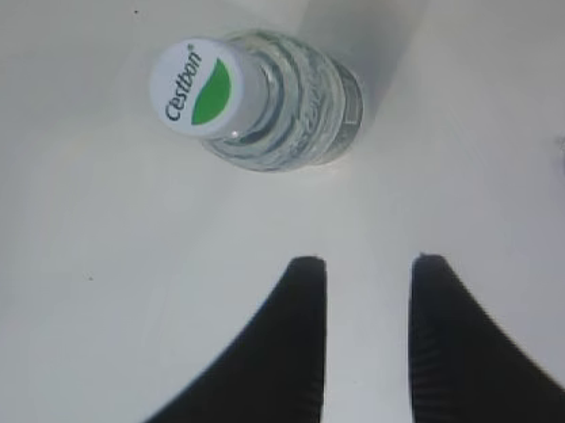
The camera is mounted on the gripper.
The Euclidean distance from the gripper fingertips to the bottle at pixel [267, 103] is 11.4 cm.
